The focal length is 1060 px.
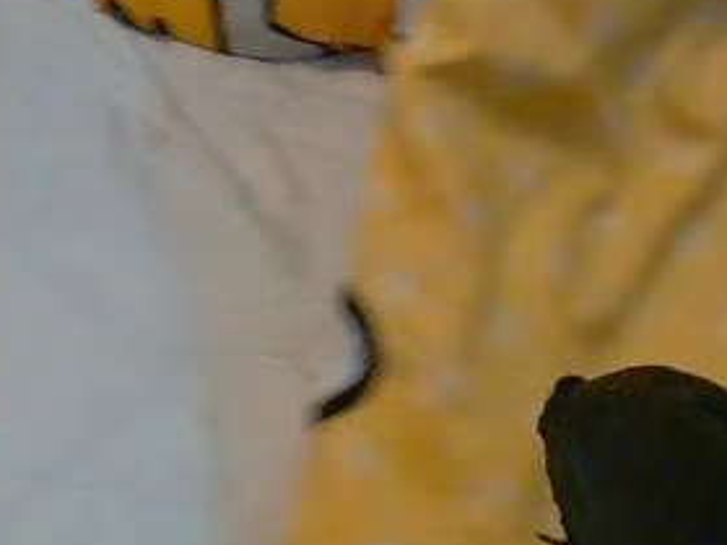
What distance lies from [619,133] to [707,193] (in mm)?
31

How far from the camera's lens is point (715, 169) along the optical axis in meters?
0.316

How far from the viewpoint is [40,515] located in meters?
0.280

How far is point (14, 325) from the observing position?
0.331 m

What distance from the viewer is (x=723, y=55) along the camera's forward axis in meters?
0.318

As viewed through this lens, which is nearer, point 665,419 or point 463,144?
point 665,419

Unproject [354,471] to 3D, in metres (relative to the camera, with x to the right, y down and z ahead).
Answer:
(-0.002, 0.047, 0.250)

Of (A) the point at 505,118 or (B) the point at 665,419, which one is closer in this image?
(B) the point at 665,419

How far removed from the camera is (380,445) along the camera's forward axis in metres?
0.252

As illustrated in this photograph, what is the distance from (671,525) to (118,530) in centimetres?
21.9

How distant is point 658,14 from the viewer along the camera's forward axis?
301 millimetres

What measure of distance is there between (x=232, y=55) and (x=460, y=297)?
0.738 feet

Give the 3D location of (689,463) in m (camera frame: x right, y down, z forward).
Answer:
(0.025, 0.015, 0.087)

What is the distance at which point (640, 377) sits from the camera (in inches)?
4.12

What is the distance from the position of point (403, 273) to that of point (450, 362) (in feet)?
0.081

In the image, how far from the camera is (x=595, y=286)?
0.292m

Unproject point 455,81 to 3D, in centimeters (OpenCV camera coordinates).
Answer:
(2.3, -4.8, 27.9)

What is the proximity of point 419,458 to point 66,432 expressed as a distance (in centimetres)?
11.0

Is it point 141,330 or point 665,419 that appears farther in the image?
point 141,330

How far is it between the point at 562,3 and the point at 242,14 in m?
0.205

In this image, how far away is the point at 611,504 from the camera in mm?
94
